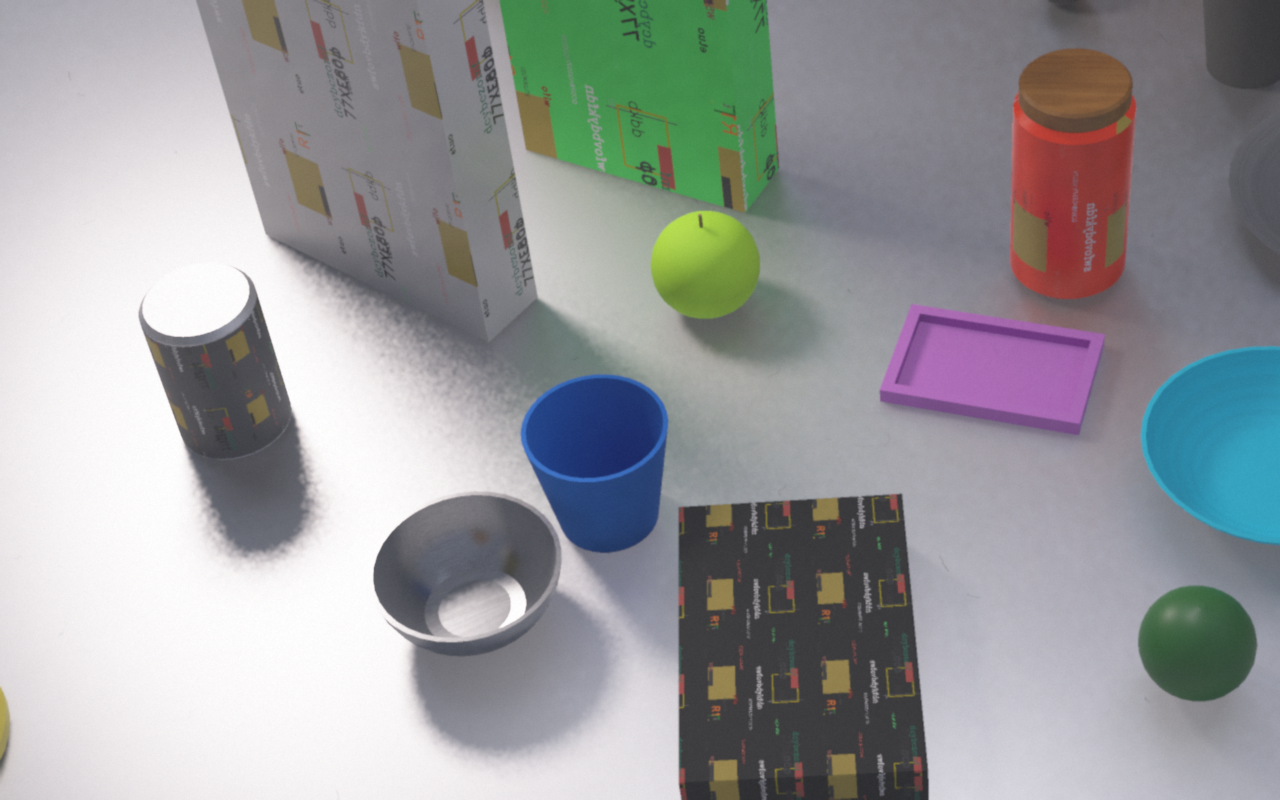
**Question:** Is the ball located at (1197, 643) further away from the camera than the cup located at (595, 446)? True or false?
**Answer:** false

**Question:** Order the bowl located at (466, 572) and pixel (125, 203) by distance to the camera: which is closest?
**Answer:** the bowl located at (466, 572)

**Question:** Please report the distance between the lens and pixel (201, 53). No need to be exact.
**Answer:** ~1.7 meters

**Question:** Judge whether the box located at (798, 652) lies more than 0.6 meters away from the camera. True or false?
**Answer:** true

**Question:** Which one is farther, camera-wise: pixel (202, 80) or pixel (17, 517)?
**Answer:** pixel (202, 80)

